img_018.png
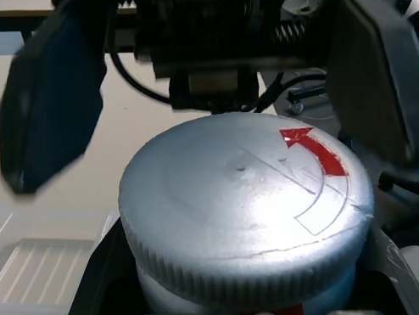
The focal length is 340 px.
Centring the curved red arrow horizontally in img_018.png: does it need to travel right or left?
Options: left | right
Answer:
left
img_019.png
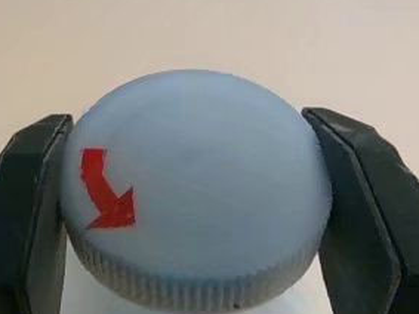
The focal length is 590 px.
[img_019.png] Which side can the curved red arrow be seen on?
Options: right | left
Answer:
left
